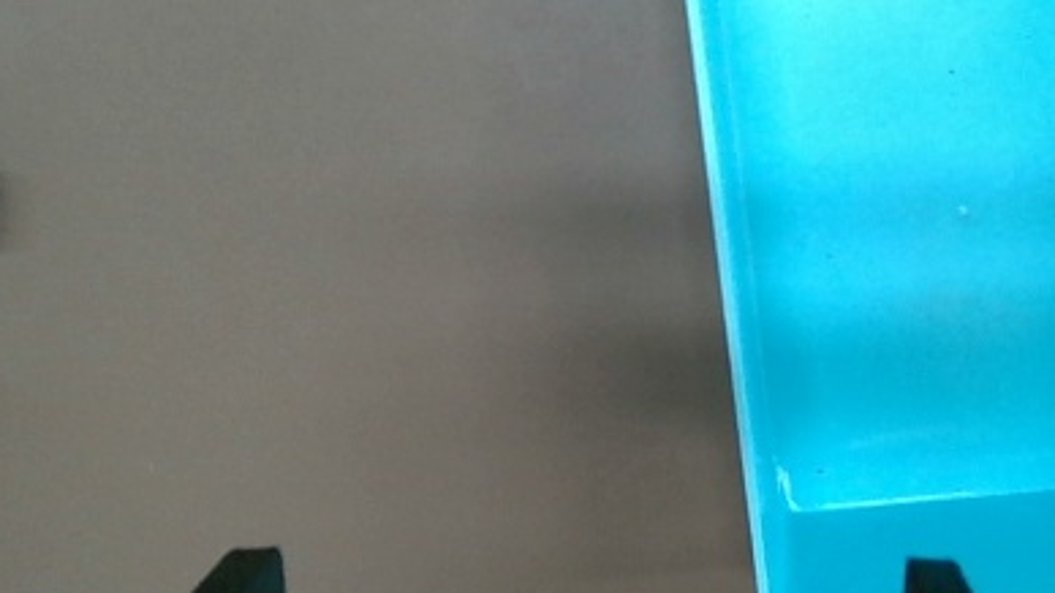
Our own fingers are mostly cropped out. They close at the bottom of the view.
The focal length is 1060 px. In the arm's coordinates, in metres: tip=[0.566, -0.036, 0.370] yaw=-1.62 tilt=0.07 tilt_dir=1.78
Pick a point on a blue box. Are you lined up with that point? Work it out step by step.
Blue box: pixel (1007, 88)
Where the gripper would land: (696, 218)
Gap right in the picture ≈ 0.153 m
Gap up in the picture ≈ 0.065 m
Picture right, in the arm's axes = (cos(yaw), sin(yaw)) = (cos(-1.62), sin(-1.62)) = (-0.049, -0.999)
Picture up, in the arm's axes = (-sin(yaw), cos(yaw)) = (0.999, -0.049)
Move = gap right × picture right + gap up × picture up = 0.153 × (-0.049, -0.999) + 0.065 × (0.999, -0.049) = (0.057, -0.156) m
Target = tip + move = (0.566, -0.036) + (0.057, -0.156) = (0.623, -0.192) m
Distance to move = √(0.057² + (-0.156)²) = 0.166 m
Lined up (within 0.02 m)? 0.166 ≥ 0.02, so no
